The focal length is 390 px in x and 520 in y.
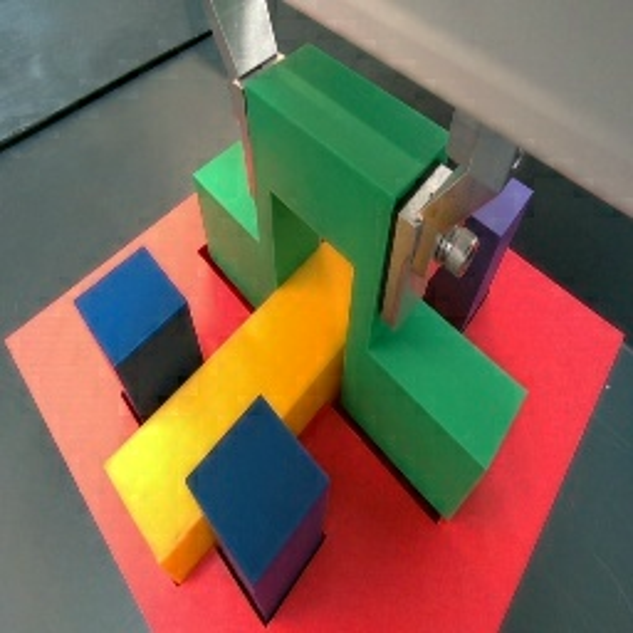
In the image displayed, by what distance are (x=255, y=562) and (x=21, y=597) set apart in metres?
0.169

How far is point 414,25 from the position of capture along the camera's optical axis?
73mm

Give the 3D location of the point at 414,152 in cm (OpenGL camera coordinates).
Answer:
(3.0, 3.6, -11.1)

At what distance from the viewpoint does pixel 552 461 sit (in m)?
0.172

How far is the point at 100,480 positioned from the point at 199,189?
11.0cm

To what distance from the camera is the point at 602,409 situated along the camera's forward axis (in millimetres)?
243

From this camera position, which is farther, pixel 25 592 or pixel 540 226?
pixel 540 226

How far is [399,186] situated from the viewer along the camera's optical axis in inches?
4.09

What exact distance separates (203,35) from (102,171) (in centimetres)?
20.1

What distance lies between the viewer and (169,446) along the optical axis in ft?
0.473

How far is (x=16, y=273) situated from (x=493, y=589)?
33.9cm

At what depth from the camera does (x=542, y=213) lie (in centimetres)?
27.1

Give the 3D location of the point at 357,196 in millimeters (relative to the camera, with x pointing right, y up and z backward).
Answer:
(14, 26, -111)

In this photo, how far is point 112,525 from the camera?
0.157 m

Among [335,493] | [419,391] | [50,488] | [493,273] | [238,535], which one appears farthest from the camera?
[50,488]

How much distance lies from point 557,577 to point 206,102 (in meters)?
0.399

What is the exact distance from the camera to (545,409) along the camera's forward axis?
0.183m

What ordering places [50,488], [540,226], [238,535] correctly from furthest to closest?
[540,226]
[50,488]
[238,535]

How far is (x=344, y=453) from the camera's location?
0.172m

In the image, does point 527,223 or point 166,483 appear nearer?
point 166,483

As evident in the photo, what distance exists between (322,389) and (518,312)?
116 mm

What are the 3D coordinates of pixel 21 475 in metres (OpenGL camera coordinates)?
(-0.166, -0.069, -0.219)
